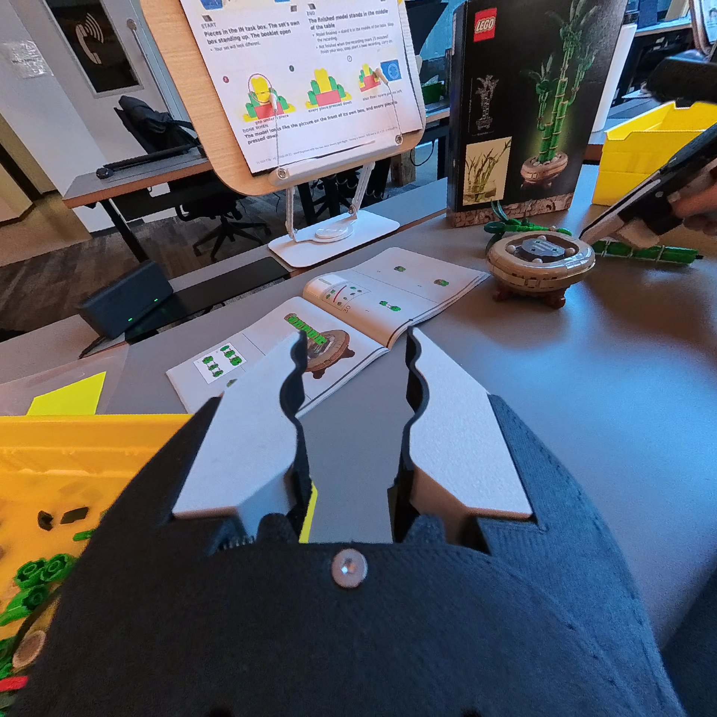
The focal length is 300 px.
true distance the open booklet located at (349, 310) to the instruction stand located at (302, 97) (millimeters)	296
depth at point (674, 433) (millimeters)	216
Distance (point (276, 194), the yellow bin located at (58, 485)) (millimeters)	4158
shallower of the open booklet located at (349, 310) and the yellow bin located at (58, 485)	yellow bin
far object point (162, 379) vs the instruction stand located at (302, 97)	instruction stand located at (302, 97)
